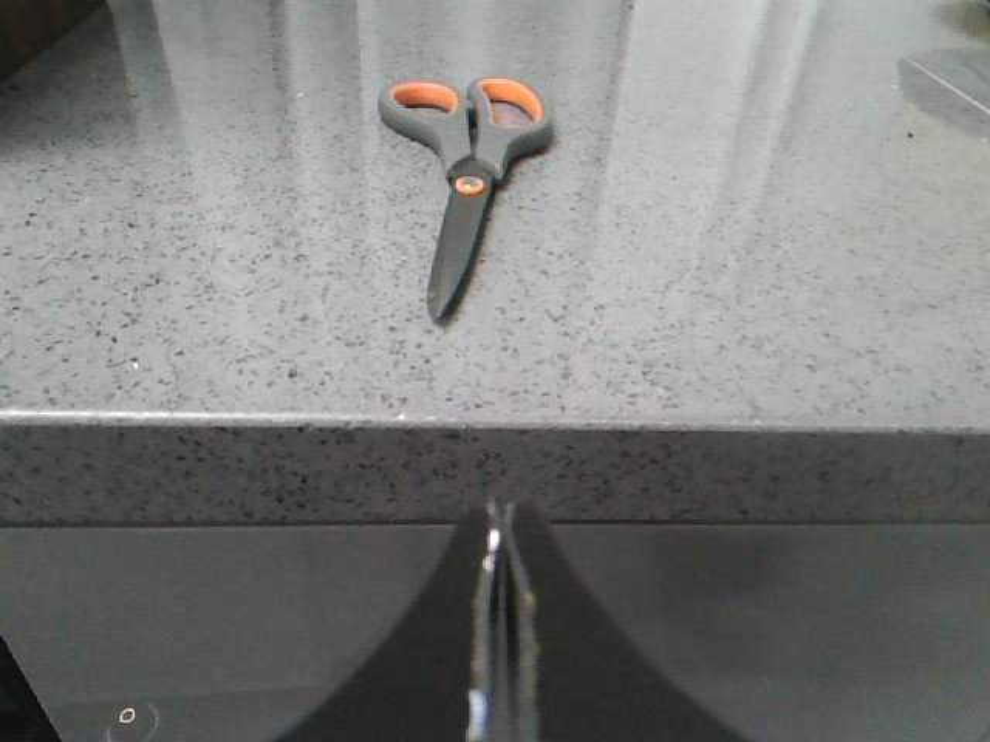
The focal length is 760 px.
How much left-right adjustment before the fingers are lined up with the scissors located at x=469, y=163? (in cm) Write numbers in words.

One centimetre left

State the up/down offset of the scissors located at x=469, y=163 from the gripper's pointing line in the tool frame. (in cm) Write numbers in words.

Four centimetres up

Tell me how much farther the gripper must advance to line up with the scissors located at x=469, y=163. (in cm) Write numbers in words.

Twenty-one centimetres

